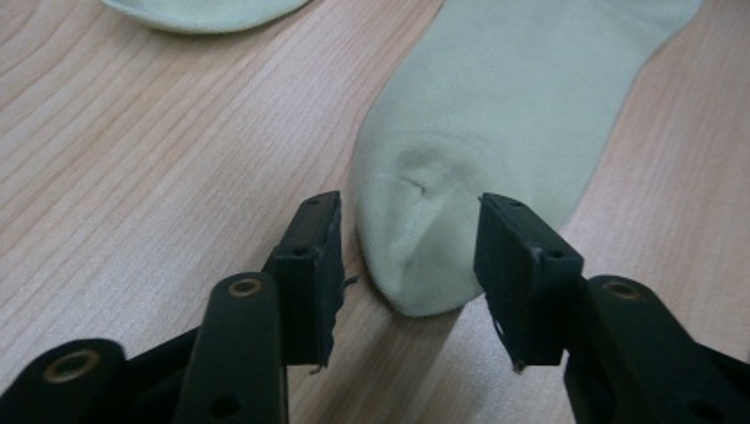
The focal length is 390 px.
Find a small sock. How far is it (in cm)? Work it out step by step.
Location: (492, 113)
Endpoints: (402, 65), (587, 179)
Size in pixels = √((587 − 402)² + (179 − 65)²) = 217 px
Real size ≈ 7.4 cm
Depth = focal length × real size / size in pixels = 390 × 7.4 / 217 = 13.3 cm
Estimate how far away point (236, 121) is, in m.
0.12
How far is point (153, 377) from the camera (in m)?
0.06
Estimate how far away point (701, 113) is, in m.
0.14
